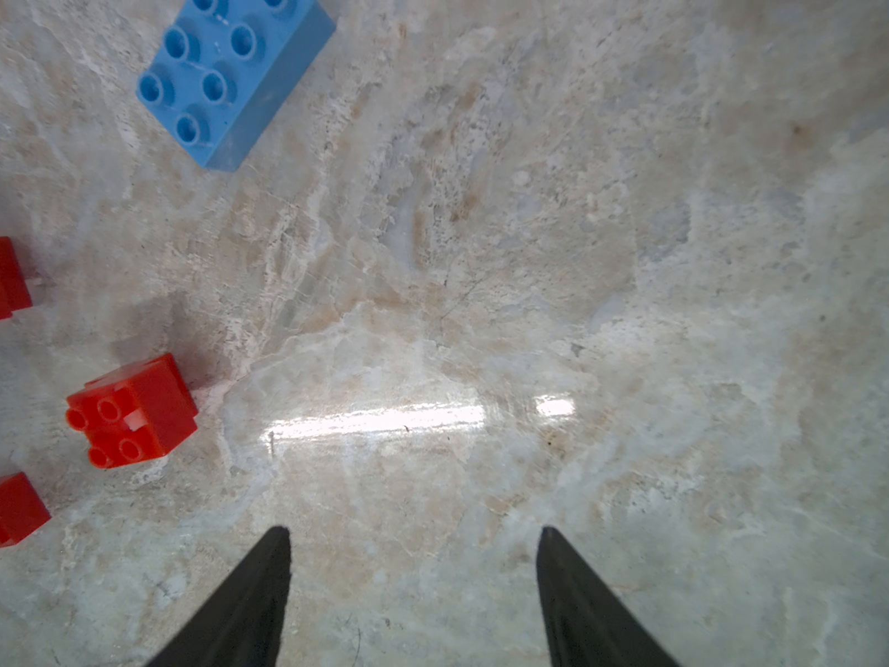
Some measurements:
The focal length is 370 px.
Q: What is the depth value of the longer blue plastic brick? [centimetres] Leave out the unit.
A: 12.1
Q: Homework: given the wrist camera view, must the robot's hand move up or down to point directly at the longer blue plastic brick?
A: up
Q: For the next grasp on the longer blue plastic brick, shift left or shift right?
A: left
